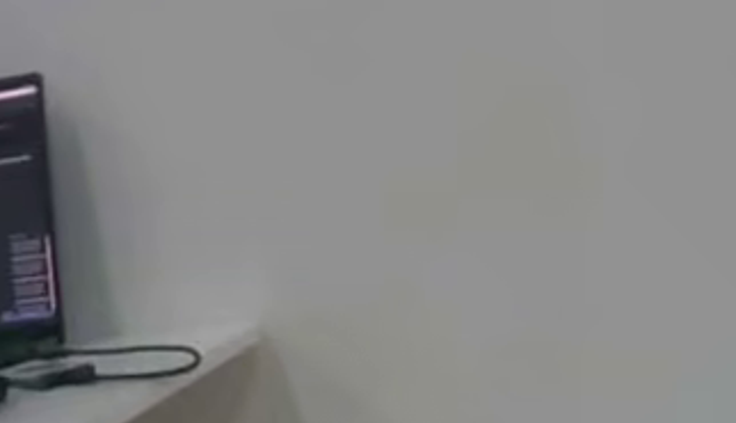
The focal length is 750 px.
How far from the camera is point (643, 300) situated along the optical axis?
2.065 ft

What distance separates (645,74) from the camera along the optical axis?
62.7 centimetres

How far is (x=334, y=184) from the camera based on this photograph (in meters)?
0.713

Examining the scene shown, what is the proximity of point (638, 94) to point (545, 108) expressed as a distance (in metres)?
0.080

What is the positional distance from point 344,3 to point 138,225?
295 mm

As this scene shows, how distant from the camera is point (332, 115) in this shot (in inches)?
28.05

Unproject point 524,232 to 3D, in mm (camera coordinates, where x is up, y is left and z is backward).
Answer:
(-18, -140, -660)

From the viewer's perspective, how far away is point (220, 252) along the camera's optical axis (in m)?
0.751

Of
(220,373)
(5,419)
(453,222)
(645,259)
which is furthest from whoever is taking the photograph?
(220,373)

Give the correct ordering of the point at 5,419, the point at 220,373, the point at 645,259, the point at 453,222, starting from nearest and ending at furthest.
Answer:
the point at 5,419 < the point at 645,259 < the point at 453,222 < the point at 220,373

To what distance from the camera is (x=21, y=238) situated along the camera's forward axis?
75.6 cm

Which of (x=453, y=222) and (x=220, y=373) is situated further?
(x=220, y=373)

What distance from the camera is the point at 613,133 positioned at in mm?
636

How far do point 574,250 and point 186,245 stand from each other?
375mm

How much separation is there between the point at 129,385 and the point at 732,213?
495mm

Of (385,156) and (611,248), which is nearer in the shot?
(611,248)

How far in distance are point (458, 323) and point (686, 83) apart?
0.287 metres

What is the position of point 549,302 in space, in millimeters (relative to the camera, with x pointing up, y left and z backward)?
(-81, -163, -654)

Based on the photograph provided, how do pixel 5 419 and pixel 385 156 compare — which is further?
pixel 385 156

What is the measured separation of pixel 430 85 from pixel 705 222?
0.268m

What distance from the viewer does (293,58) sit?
723mm

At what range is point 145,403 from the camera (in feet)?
1.741

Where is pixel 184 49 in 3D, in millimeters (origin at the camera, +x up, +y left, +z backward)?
(151, 171, -758)
